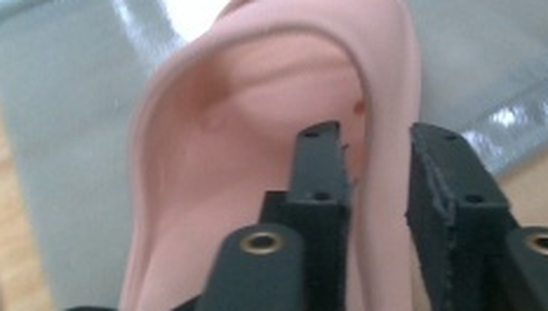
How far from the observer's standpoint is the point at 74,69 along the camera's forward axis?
292mm

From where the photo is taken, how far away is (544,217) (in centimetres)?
18.8

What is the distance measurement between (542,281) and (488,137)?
0.163 metres

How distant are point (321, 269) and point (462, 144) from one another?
0.042 metres

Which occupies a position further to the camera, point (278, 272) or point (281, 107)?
point (281, 107)

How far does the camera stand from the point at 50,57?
30.2cm

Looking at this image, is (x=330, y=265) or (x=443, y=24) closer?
(x=330, y=265)

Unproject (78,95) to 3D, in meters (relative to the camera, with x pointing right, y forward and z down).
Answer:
(-0.099, 0.280, -0.031)

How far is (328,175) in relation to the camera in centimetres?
9.1

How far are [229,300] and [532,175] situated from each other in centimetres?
17.7

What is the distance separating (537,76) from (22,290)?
24.3 cm

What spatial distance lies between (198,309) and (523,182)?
176 mm

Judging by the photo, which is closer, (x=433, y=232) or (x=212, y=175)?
(x=433, y=232)

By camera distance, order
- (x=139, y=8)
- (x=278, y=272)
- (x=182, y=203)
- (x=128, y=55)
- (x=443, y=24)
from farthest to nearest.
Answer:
1. (x=139, y=8)
2. (x=128, y=55)
3. (x=443, y=24)
4. (x=182, y=203)
5. (x=278, y=272)

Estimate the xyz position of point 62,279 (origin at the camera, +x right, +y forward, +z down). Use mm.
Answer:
(-84, 217, 50)

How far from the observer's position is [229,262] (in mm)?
73

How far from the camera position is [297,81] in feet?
0.748

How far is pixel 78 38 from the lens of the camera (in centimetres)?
30.7

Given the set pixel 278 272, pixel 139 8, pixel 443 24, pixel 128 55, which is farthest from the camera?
pixel 139 8

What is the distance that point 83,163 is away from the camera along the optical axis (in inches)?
9.91

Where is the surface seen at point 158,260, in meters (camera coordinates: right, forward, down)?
(-0.045, 0.209, 0.042)

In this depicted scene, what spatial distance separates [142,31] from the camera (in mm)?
300

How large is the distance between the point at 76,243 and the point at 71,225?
0.033 feet
